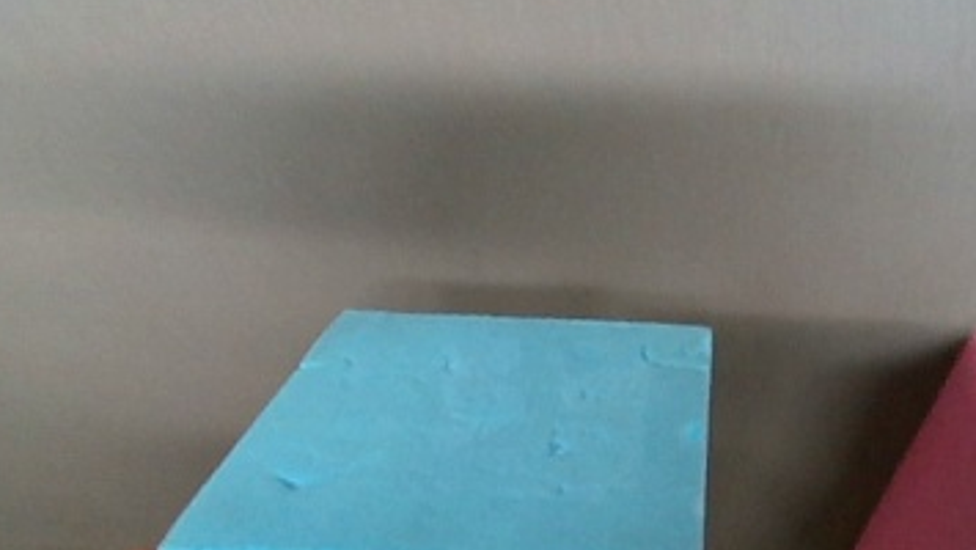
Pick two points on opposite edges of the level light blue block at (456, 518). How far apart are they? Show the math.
Physical span ~ 5.6 cm
Opposite edges: (190, 507), (701, 529)
Span in pixels = sqrt((701 - 190)**2 + (529 - 507)**2) = 511 px
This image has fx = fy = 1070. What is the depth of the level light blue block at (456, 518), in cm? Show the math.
Distance from the camera = focal length * physical span / span in pixels = 1070 * 5.6 / 511 = 11.7 cm
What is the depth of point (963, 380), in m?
0.191
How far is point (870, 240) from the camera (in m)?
0.201
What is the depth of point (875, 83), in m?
0.195
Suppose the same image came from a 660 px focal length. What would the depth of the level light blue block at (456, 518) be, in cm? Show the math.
Distance from the camera = focal length * physical span / span in pixels = 660 * 5.6 / 511 = 7.2 cm
